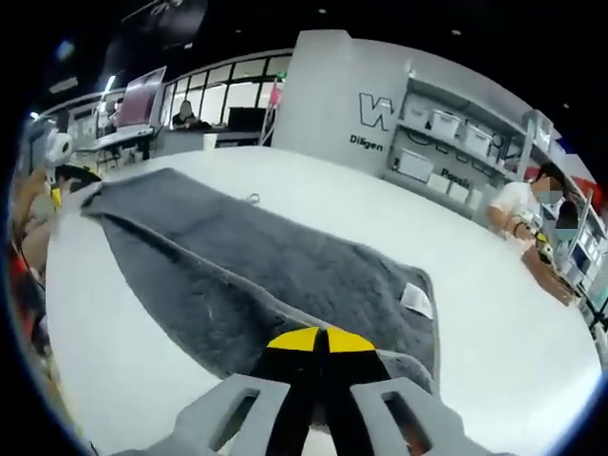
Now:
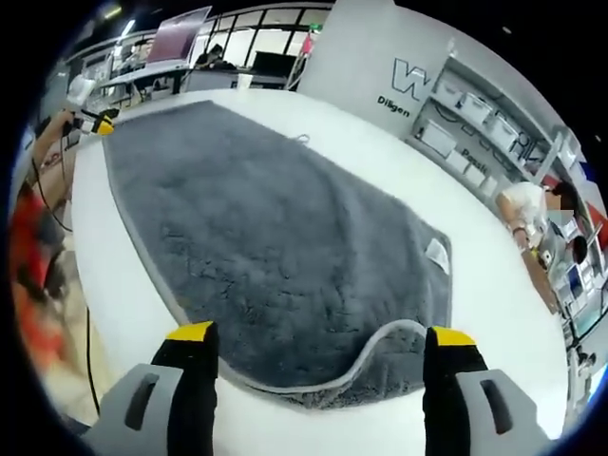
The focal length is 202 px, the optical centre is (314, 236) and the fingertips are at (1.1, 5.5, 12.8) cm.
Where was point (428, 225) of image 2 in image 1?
[401, 266]
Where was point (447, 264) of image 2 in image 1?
[430, 306]
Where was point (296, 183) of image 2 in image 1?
[244, 244]
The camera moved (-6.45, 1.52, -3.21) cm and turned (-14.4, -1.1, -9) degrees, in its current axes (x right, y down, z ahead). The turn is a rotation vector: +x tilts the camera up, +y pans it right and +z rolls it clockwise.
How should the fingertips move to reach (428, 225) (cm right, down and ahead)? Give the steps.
In image 1: (401, 266)
Lens distortion: too large to triangulate
Depth by eye ≈ 30.3 cm
Right of the camera ≈ 19.4 cm
Down from the camera ≈ -1.8 cm
From the fingertips = (right, down, depth) - fingertips = (19.4, -1.8, 30.3) - (1.1, 5.5, 12.8) = (18.3, -7.3, 17.5) cm
Would closing now pinch that exact spot? no
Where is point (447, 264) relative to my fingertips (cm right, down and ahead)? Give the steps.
In image 1: (430, 306)
Lens distortion: too large to triangulate
Depth by eye ≈ 25.2 cm
Right of the camera ≈ 19.9 cm
Down from the camera ≈ 4.2 cm
From the fingertips = (right, down, depth) - fingertips = (19.9, 4.2, 25.2) - (1.1, 5.5, 12.8) = (18.8, -1.3, 12.4) cm
Would closing now pinch that exact spot? no
